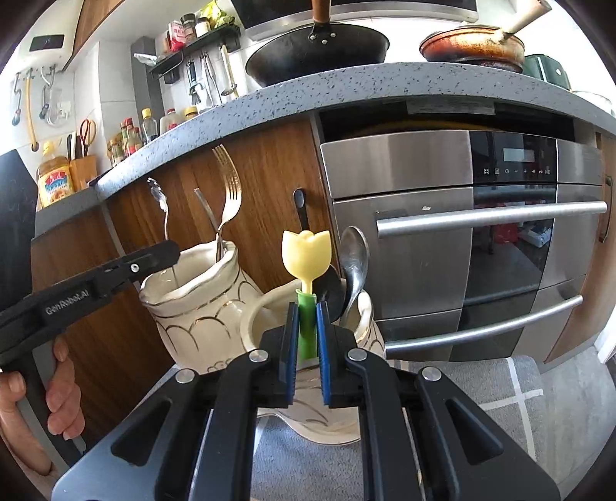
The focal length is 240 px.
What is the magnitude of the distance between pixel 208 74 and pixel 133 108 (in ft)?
1.295

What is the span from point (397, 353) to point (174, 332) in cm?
35.4

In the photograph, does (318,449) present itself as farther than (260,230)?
No

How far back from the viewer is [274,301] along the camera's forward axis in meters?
0.162

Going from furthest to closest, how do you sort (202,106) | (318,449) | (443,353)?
(202,106) > (443,353) > (318,449)

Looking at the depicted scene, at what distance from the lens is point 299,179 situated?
0.298 meters

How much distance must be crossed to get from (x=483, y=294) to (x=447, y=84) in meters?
0.334

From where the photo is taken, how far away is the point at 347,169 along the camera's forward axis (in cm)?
28.1

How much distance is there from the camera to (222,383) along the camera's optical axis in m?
0.064

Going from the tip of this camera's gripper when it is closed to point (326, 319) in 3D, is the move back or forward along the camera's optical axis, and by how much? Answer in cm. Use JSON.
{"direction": "back", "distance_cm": 2.6}

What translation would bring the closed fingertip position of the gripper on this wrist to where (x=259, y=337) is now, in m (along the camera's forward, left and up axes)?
(0.010, 0.029, -0.016)

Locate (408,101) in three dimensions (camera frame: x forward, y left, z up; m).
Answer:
(0.307, -0.172, 0.251)

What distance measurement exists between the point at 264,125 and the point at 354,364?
278mm

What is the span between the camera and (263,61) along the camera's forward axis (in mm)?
373

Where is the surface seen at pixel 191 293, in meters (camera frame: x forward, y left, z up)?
(0.125, 0.066, -0.024)

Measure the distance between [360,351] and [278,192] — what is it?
26.5 cm

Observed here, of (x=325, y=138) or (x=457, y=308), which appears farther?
(x=457, y=308)

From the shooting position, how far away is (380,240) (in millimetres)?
315

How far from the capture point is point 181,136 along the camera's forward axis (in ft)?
0.868

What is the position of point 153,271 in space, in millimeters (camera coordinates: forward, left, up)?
(135, 101, -13)

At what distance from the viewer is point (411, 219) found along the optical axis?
25.4 cm

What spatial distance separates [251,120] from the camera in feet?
0.801

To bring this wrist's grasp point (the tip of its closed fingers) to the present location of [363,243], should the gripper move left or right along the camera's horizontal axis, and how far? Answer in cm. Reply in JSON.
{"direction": "right", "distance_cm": 3.1}

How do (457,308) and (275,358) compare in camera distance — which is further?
(457,308)

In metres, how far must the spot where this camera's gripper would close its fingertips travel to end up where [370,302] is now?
0.037

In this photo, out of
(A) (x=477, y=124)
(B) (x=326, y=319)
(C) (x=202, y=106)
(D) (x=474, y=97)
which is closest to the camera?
(B) (x=326, y=319)

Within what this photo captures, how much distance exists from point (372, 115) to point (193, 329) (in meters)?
0.381
